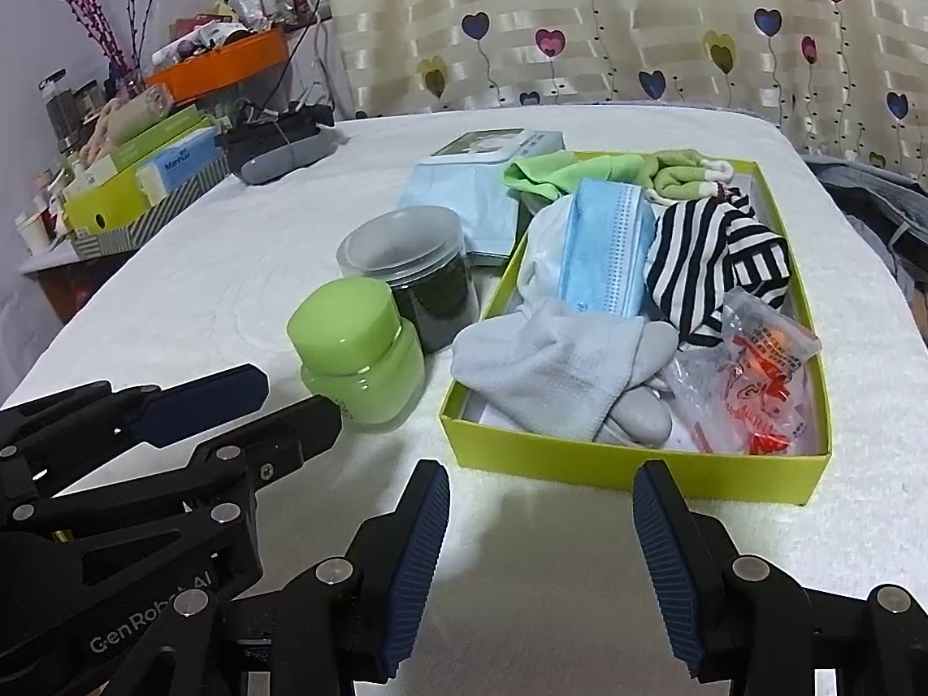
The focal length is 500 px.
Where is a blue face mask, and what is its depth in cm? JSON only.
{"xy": [605, 245], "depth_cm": 22.0}
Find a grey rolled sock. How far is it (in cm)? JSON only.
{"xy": [563, 363], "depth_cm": 17.1}
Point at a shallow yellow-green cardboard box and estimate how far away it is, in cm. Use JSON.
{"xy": [621, 457], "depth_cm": 17.6}
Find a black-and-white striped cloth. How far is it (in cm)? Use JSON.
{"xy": [711, 266], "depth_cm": 22.0}
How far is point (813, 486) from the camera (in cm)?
16.4
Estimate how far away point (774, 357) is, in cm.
18.6
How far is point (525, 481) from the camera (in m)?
0.20
